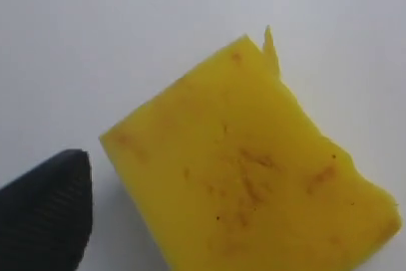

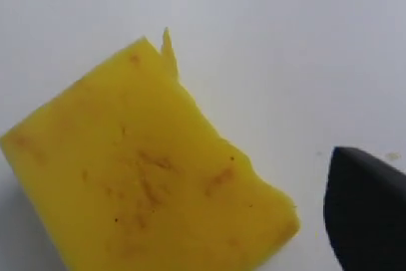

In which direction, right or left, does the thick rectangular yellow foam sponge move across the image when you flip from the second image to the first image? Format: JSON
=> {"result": "right"}
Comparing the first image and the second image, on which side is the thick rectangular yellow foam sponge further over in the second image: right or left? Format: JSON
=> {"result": "left"}
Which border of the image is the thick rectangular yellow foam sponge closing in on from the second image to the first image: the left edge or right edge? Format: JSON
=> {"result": "right edge"}
